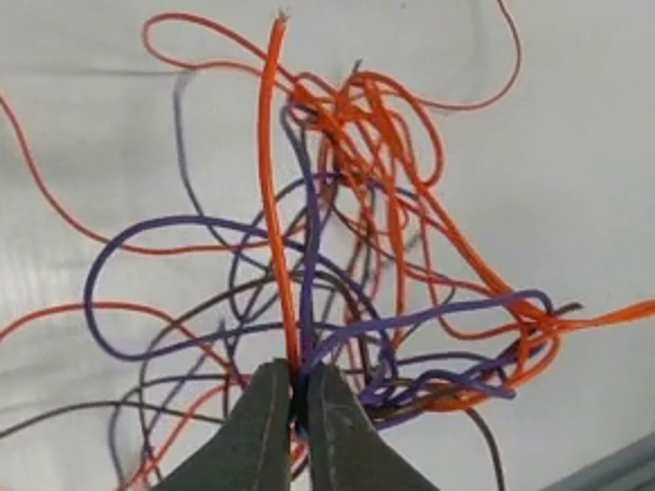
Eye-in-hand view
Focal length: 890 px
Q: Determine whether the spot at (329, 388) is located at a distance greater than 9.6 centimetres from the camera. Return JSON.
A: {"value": true}
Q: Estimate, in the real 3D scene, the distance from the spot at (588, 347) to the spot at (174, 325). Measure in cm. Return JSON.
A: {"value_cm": 26.1}
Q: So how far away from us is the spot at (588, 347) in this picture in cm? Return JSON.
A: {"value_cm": 50.3}
